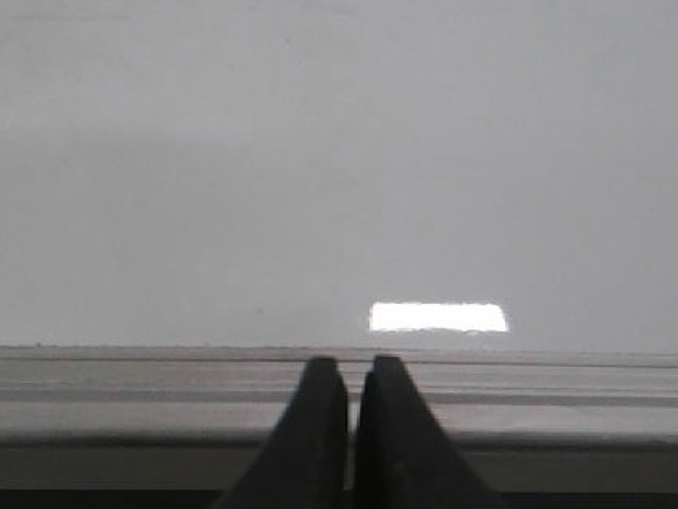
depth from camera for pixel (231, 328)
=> ~18.3 cm
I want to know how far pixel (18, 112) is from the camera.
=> ~18.3 cm
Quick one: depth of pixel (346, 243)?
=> ~18.4 cm
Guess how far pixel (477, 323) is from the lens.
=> ~18.4 cm
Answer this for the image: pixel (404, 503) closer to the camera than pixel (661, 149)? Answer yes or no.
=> yes
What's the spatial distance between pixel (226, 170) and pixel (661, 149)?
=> ~10.2 cm
